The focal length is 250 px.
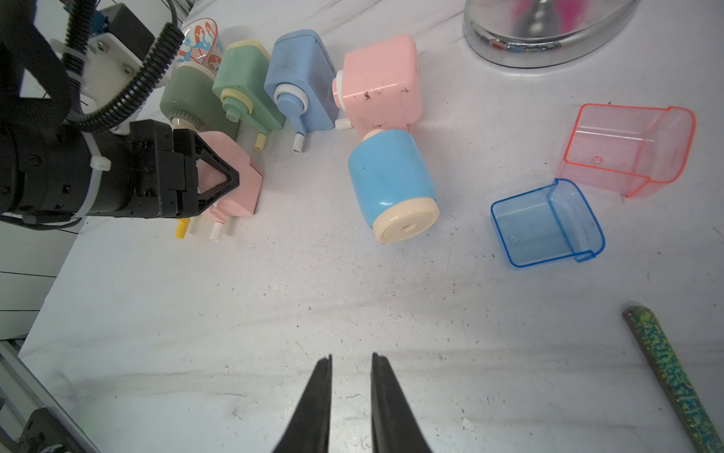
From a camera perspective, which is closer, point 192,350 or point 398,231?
point 398,231

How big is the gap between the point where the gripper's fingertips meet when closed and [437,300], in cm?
14.4

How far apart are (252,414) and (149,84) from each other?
0.263 meters

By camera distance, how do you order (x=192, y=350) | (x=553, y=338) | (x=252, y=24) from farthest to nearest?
(x=252, y=24) → (x=192, y=350) → (x=553, y=338)

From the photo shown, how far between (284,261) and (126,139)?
0.164 m

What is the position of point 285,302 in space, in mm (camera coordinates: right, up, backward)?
(-69, -74, -267)

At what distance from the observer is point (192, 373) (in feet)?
0.918

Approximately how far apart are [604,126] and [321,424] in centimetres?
29.5

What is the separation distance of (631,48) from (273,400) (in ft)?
1.448

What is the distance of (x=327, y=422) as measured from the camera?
72 millimetres

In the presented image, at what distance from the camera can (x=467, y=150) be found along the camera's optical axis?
9.80 inches

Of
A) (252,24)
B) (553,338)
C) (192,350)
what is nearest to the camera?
(553,338)

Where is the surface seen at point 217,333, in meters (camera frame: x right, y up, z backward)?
(-0.150, -0.111, -0.284)

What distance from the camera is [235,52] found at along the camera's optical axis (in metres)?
0.293

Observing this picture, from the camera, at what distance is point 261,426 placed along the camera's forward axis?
0.238m

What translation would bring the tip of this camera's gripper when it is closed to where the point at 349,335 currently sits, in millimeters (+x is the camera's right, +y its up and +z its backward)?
(-2, -43, -140)

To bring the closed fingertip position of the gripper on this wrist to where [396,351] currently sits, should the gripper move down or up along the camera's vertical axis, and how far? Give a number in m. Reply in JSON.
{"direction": "down", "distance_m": 0.049}

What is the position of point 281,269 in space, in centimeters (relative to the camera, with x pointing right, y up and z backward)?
(-7.8, -4.4, -28.0)

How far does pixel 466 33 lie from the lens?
0.281m

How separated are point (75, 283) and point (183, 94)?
1.131 ft

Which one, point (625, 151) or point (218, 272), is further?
point (218, 272)

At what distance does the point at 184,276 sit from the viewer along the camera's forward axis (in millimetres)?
325

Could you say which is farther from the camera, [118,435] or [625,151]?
[118,435]

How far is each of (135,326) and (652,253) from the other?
1.731 ft

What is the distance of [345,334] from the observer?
0.775 ft

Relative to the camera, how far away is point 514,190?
22.4cm

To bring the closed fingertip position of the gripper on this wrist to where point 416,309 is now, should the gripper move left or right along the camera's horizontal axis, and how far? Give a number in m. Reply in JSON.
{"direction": "right", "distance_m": 0.056}
